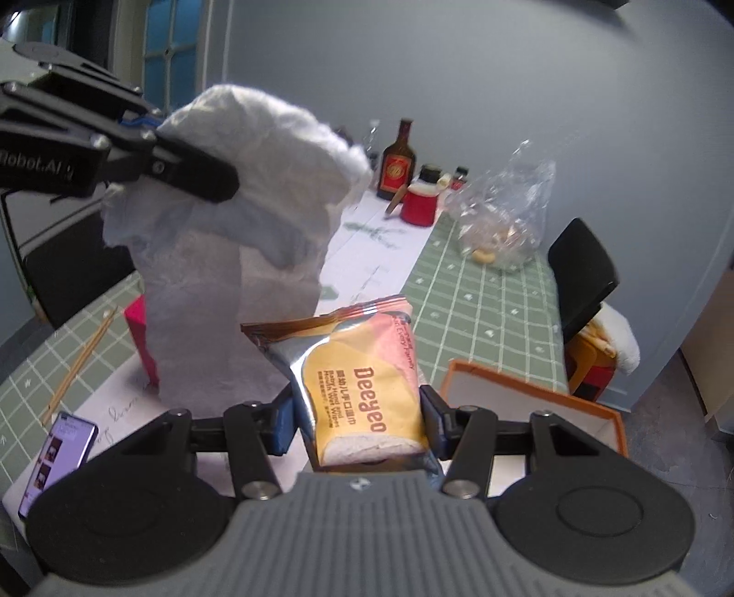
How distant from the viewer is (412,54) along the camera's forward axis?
83.6 cm

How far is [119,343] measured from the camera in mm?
419

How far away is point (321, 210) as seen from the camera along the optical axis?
12.8 cm

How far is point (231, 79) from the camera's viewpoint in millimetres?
1061

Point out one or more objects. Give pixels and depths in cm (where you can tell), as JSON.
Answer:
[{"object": "pink box", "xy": [140, 345]}, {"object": "chopsticks", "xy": [81, 362], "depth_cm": 37.2}, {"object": "table", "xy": [459, 294], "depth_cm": 63.9}]

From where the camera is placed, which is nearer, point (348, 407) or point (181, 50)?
point (348, 407)

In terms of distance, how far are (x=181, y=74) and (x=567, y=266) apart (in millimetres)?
1772

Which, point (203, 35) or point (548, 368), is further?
point (203, 35)

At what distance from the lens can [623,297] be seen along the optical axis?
40.07 inches

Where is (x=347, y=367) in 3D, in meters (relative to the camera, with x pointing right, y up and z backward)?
(-0.005, -0.022, -0.131)

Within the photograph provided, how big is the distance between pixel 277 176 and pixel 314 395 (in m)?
0.082

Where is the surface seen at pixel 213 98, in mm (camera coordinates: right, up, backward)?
(-55, 78, -101)

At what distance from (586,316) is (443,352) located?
1.139 ft

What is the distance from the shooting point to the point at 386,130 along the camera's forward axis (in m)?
1.011

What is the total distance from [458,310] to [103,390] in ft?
1.901

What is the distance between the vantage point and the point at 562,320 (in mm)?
652

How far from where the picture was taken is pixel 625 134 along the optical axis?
723mm

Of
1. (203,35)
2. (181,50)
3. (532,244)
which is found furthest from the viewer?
(181,50)
